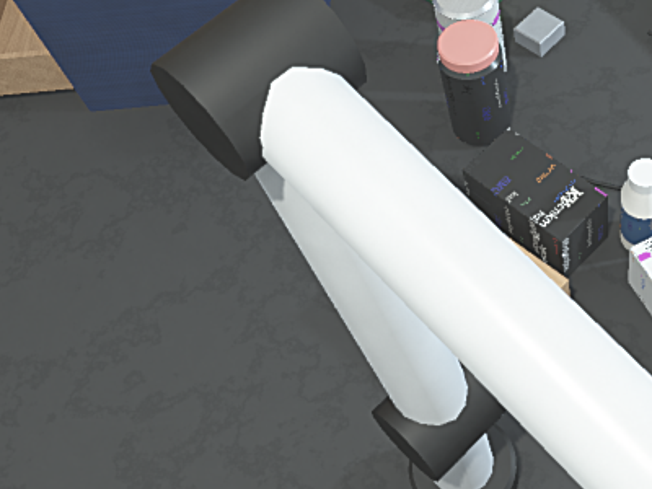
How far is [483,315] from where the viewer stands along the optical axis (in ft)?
1.35

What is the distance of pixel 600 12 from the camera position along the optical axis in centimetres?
110.6

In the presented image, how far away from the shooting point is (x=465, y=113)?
100.0 centimetres

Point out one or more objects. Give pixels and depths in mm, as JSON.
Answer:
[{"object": "box", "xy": [538, 202], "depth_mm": 908}]

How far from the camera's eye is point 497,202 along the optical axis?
93.6 cm
